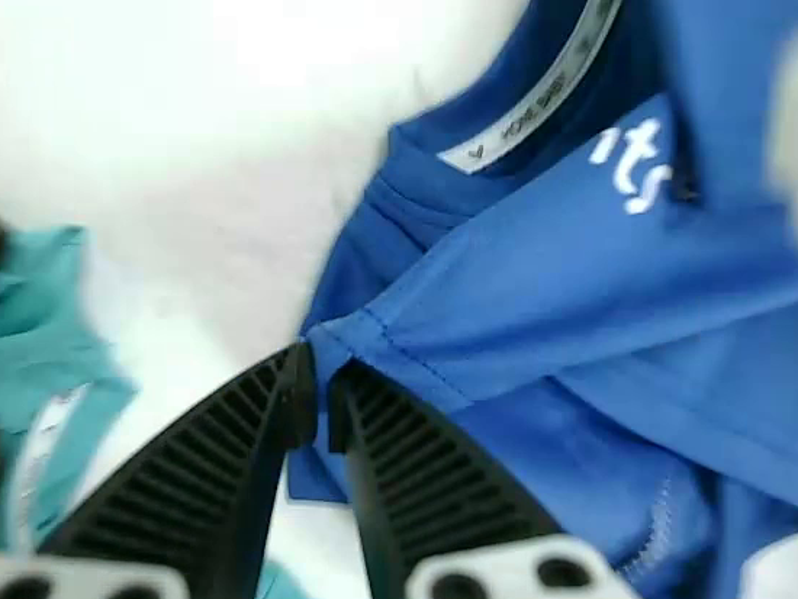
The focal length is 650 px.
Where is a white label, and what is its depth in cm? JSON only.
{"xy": [51, 421], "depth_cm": 24.2}
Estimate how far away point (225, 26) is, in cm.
22.2
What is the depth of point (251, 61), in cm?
22.3
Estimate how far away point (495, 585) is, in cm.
7.3
